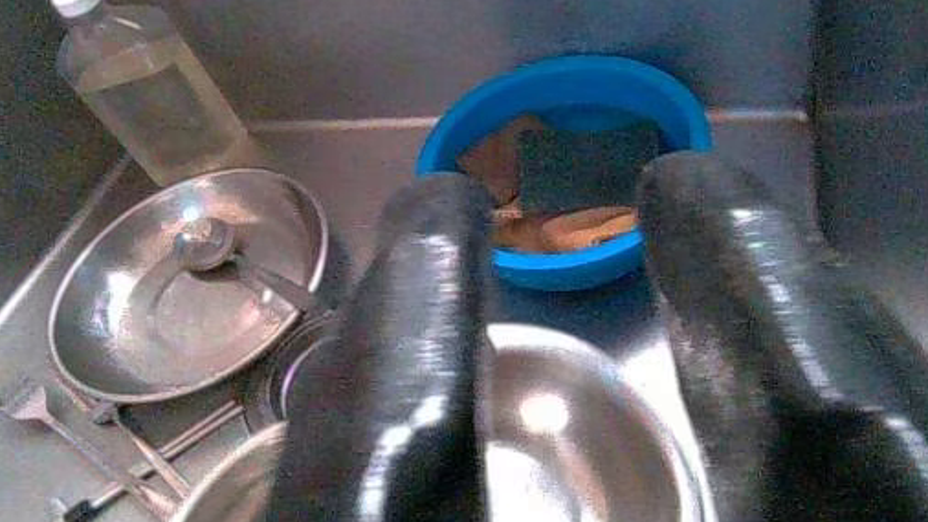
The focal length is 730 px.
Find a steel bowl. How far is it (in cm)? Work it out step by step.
Location: (136, 341)
Edge pixels: (61, 371), (316, 201)
Size in pixels = sqrt((316 - 61)^2 + (371 - 201)^2) = 306 px
Physical size: about 17.2 cm
Distance from the camera = focal length * physical size / size in pixels = 730 * 17.2 / 306 = 41.0 cm
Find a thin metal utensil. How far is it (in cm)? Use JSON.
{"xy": [26, 402], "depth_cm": 43.3}
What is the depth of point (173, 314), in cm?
46.7
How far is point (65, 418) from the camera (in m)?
0.422
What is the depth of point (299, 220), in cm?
45.9
